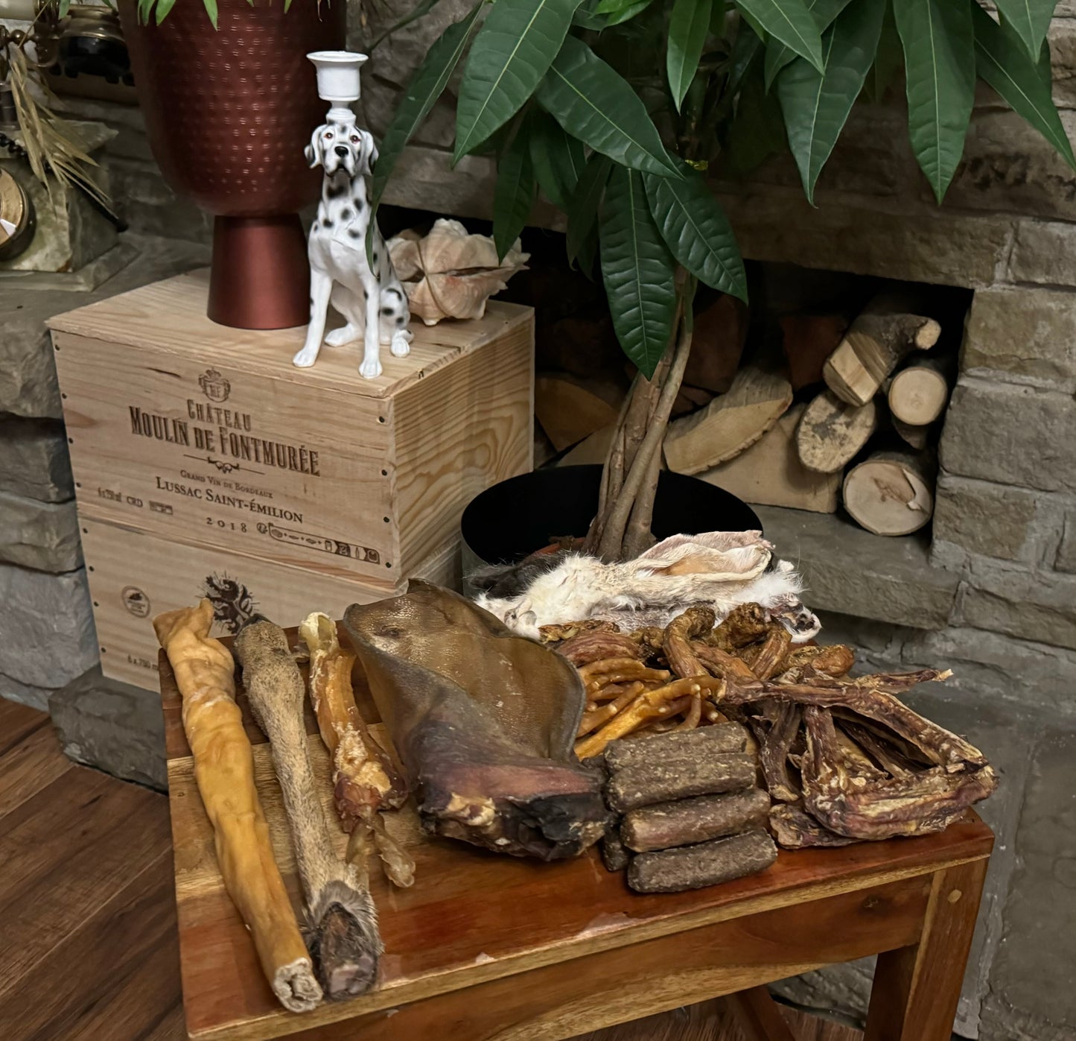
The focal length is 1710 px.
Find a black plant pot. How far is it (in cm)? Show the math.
Position in the image: (575, 510)
Edges: (461, 522), (745, 503)
Span in pixels = sqrt((745 - 461)^2 + (522 - 503)^2) = 285 px
True span ≈ 26.2 cm
Distance = focal length * true span / span in pixels = 1710 * 26.2 / 285 = 157.2 cm
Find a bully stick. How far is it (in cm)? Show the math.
Position in the image: (237, 800)
Edges: (182, 609), (295, 1010)
Span in pixels = sqrt((295 - 182)^2 + (1010 - 609)^2) = 417 px
True span ≈ 27.5 cm
Distance = focal length * true span / span in pixels = 1710 * 27.5 / 417 = 112.8 cm
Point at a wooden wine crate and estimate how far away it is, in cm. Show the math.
Position in the image: (290, 431)
Edges: (67, 413), (532, 452)
Span in pixels = sqrt((532 - 67)^2 + (452 - 413)^2) = 467 px
True span ≈ 42.8 cm
Distance = focal length * true span / span in pixels = 1710 * 42.8 / 467 = 156.7 cm
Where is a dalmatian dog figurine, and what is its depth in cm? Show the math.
Position in the image: (348, 253)
Edges: (335, 106), (367, 378)
Span in pixels = sqrt((367 - 335)^2 + (378 - 106)^2) = 274 px
True span ≈ 23.7 cm
Distance = focal length * true span / span in pixels = 1710 * 23.7 / 274 = 147.9 cm
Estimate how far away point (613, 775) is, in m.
1.125
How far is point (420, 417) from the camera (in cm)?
151.8
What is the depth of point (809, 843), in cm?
113.0
